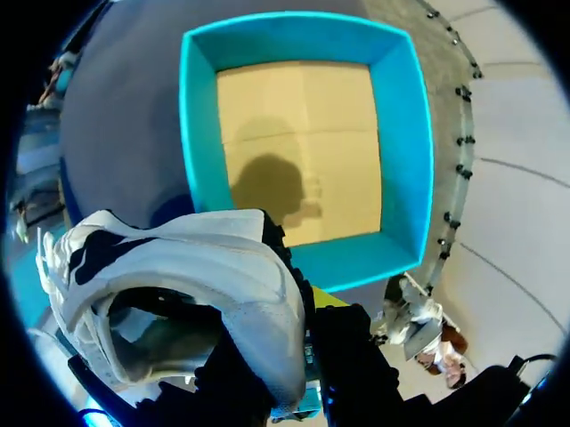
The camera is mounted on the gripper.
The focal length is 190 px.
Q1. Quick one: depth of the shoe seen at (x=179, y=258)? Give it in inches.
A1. Looks like 3.0 inches.

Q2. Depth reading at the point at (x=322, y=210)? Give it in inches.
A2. Somewhere near 13.6 inches.

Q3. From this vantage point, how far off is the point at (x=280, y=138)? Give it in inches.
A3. The camera is 11.6 inches from the point at (x=280, y=138).

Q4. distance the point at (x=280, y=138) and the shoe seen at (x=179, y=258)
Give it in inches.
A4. It's about 10.5 inches.

